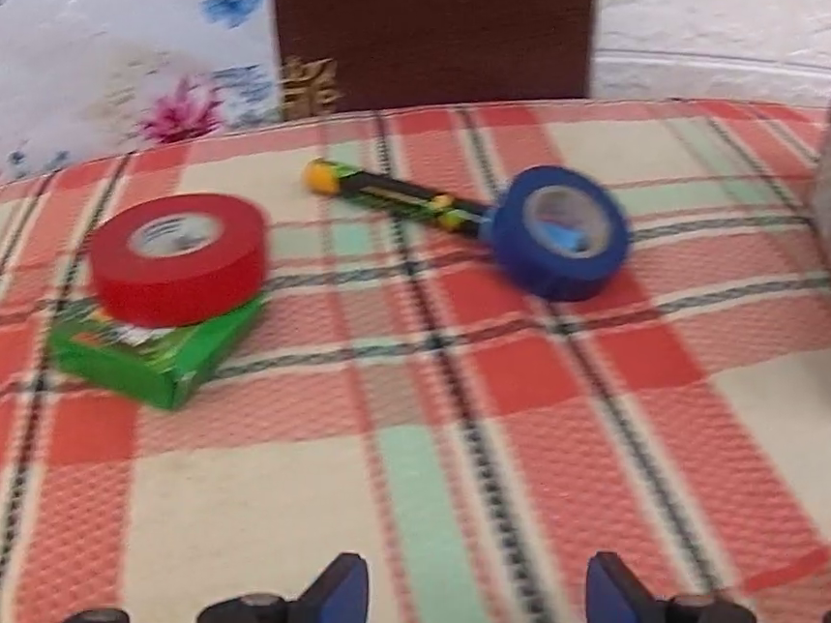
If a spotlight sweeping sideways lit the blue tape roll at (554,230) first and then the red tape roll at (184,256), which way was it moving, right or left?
left
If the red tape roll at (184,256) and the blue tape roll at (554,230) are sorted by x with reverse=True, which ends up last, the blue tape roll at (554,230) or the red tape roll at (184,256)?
the red tape roll
